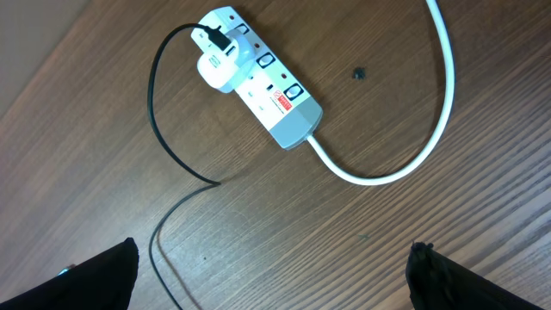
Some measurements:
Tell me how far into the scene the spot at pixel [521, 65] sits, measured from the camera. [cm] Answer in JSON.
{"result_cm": 28.4}
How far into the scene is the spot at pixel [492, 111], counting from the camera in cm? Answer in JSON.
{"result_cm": 29.0}
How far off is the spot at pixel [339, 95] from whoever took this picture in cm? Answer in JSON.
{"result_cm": 33.5}
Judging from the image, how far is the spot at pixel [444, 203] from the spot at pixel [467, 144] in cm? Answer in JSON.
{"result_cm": 6.8}
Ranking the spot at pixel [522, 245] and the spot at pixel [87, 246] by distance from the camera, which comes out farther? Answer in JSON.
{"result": "spot at pixel [87, 246]"}
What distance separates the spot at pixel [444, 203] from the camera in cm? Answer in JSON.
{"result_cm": 29.9}
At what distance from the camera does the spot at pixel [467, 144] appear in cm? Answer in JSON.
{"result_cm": 29.5}
